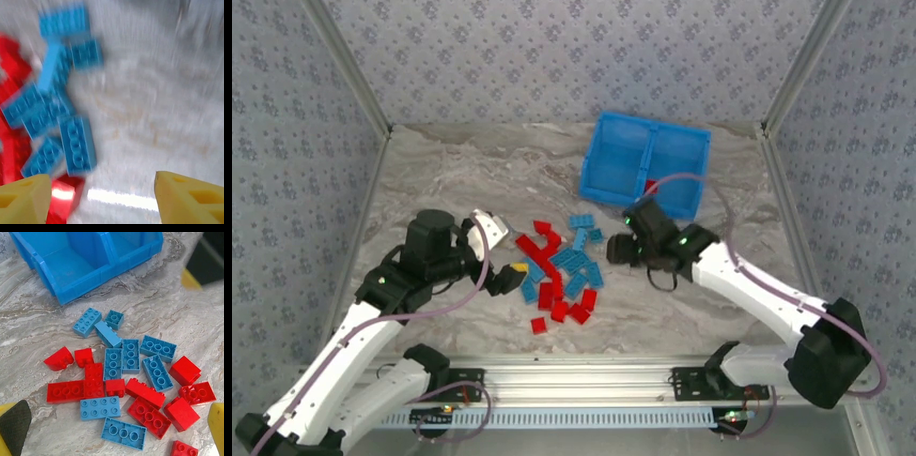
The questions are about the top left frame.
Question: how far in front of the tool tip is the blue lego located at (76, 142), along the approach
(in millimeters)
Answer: 112 mm

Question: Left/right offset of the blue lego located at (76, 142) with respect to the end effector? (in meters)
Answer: 0.029 m to the left

